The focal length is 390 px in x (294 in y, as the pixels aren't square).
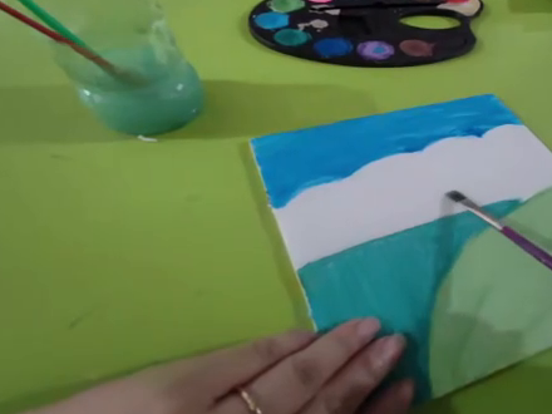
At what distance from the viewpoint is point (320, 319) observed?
0.20 m

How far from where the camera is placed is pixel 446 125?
0.23 m

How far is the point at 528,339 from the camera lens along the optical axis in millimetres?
181

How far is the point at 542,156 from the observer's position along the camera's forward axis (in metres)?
0.22

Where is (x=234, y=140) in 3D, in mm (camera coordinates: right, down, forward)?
(-26, -55, 249)

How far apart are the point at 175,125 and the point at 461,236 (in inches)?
7.52

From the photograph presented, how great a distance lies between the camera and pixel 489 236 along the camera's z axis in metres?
0.20

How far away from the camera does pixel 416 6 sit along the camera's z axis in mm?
294

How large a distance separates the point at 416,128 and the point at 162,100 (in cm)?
15.8

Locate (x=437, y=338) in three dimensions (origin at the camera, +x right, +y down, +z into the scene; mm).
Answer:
(73, 75, 186)

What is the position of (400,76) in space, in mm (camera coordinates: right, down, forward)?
(91, -127, 263)

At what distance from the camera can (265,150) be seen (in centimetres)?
23.7

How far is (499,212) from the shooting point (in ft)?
0.68

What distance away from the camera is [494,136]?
230 millimetres

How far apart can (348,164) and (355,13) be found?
0.653 ft
